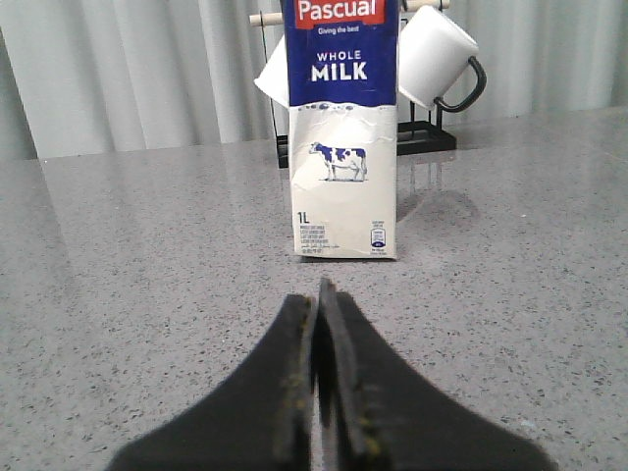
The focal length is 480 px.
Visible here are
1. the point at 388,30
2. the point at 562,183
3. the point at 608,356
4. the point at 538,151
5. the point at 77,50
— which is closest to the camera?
the point at 608,356

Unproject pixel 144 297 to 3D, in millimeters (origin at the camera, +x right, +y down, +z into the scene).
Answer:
(-114, 57, 325)

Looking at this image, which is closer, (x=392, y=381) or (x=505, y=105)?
(x=392, y=381)

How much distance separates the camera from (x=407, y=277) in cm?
32.0

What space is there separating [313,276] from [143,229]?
7.68 inches

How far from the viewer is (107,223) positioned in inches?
18.39

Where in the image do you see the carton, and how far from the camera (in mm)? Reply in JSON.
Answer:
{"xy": [343, 137], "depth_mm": 315}

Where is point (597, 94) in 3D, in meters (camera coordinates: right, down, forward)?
(0.447, -0.188, 0.769)

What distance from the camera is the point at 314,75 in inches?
12.03

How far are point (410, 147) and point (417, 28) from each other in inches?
5.55

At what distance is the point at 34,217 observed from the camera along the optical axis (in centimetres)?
50.1

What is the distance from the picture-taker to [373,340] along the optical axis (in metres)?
0.092

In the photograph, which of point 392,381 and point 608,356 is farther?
point 608,356

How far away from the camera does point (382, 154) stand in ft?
1.029

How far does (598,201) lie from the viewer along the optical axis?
412mm

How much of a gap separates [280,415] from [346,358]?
0.072 ft

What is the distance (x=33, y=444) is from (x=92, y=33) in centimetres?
64.3

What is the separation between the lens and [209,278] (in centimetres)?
34.4
